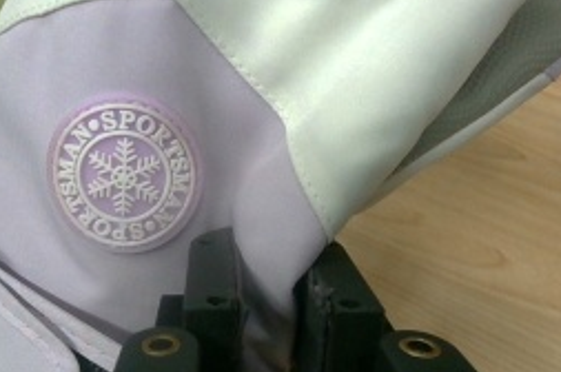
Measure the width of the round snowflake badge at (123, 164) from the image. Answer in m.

roughly 0.026 m

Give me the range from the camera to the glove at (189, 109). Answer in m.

The camera is 0.083 m from the glove at (189, 109).

